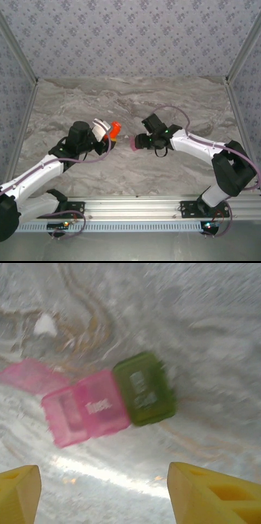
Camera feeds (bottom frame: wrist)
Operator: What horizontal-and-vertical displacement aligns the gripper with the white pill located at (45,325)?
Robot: left: 46 millimetres; up: 49 millimetres
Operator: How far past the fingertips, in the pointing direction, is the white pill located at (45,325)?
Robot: 109 millimetres
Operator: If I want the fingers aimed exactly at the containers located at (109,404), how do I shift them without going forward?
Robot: right: 4 millimetres; up: 9 millimetres
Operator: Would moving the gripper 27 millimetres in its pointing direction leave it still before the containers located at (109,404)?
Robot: yes
